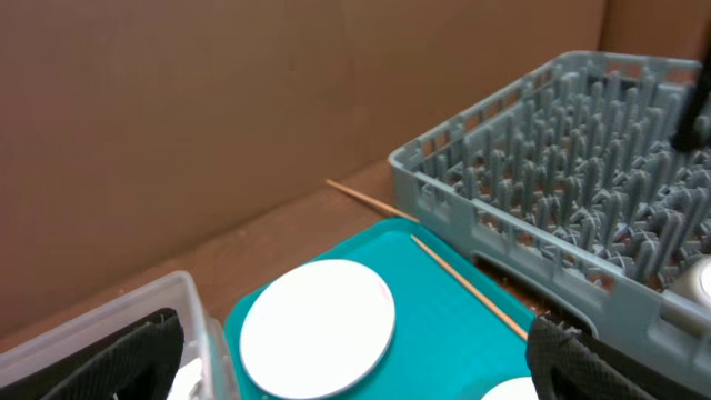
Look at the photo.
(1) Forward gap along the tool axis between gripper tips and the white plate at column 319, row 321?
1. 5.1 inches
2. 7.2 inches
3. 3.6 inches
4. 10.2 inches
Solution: 4
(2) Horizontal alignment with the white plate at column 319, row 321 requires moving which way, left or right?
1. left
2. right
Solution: 1
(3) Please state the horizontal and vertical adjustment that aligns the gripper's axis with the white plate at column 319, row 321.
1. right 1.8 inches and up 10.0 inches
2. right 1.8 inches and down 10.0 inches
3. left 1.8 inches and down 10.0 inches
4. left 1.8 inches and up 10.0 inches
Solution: 3
